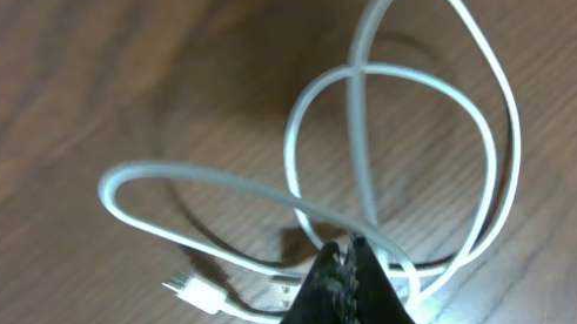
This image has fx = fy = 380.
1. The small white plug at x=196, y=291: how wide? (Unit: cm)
about 1.3 centimeters
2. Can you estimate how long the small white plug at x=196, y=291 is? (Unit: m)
about 0.024 meters
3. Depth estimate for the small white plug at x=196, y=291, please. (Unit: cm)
about 16.1 centimeters
